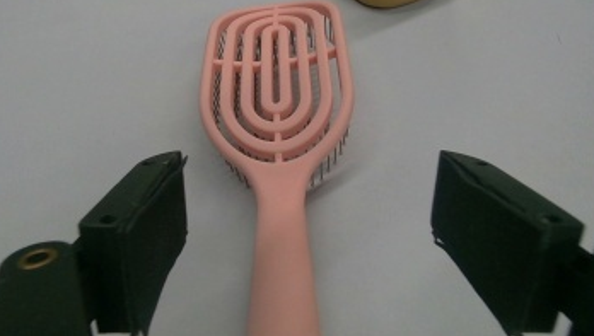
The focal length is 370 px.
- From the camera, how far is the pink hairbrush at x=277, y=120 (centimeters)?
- About 16.9 cm.
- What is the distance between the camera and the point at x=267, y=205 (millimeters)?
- 152 mm.
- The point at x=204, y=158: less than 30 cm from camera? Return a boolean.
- True
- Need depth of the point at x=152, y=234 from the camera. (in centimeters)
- 7.7 cm or so.
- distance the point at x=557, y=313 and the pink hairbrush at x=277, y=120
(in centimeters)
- Around 12.2 cm, point to point.
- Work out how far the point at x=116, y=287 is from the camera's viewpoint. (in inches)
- 2.6 in.
